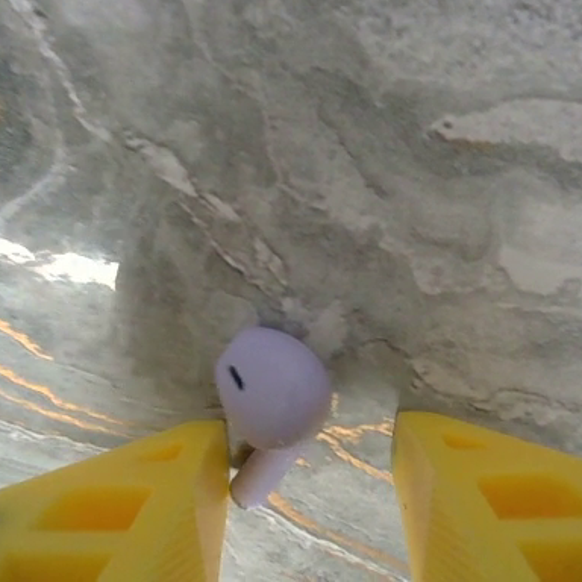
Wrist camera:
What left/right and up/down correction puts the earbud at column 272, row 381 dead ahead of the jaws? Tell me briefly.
It needs 0.6 centimetres to the left and 1.8 centimetres up.
